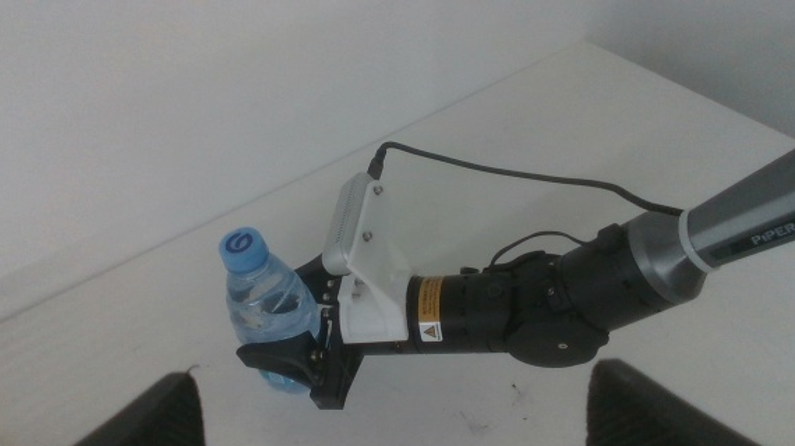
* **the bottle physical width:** 5.3 centimetres
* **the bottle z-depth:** 44.6 centimetres
